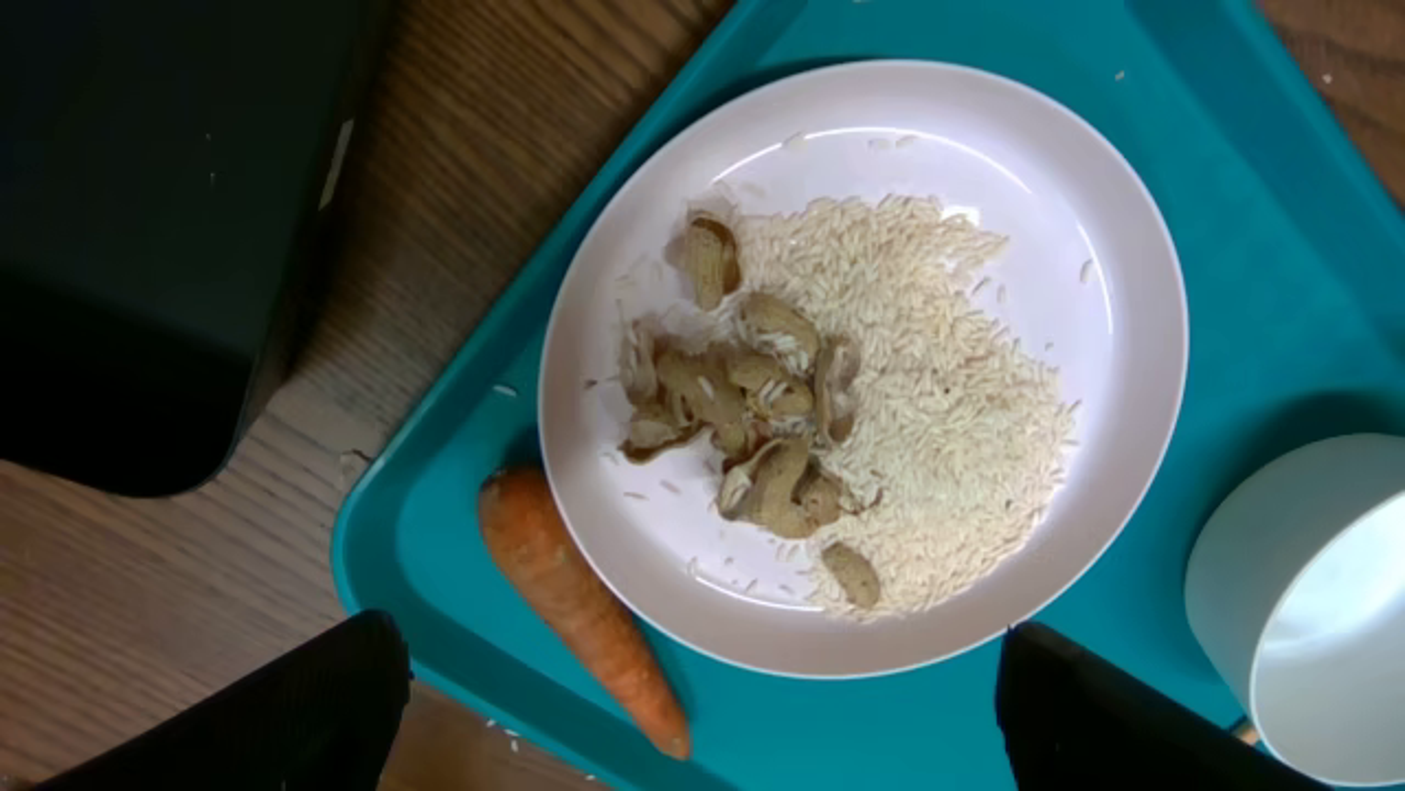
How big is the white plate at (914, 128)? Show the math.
Real size ≈ 18.2 cm
Edges: (543, 369), (1184, 369)
Size in pixels = 1184 - 543 = 641 px
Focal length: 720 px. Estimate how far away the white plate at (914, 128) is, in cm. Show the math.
Depth = focal length × real size / size in pixels = 720 × 18.2 / 641 = 20.4 cm
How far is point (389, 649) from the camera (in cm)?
9.2
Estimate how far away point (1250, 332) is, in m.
0.226
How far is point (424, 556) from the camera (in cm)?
23.1
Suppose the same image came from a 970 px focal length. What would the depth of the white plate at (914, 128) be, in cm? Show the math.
Depth = focal length × real size / size in pixels = 970 × 18.2 / 641 = 27.5 cm
